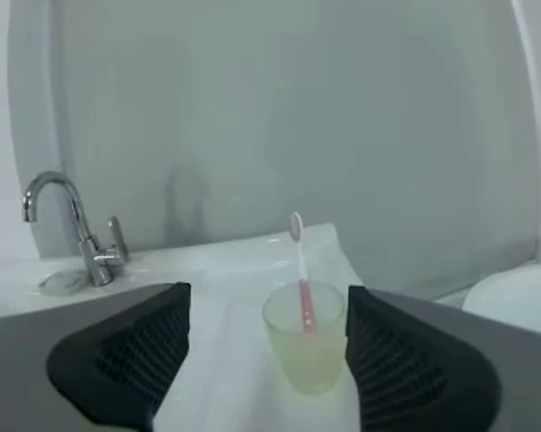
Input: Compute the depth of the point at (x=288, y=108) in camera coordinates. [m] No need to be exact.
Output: 0.58m
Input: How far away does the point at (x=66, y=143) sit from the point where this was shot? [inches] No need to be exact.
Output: 25in
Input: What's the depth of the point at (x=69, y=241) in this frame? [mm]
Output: 673mm
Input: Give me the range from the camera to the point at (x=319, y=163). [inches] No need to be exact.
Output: 24in
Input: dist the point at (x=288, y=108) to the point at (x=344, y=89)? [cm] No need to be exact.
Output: 15cm
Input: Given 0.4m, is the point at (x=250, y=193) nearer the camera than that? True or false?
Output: False
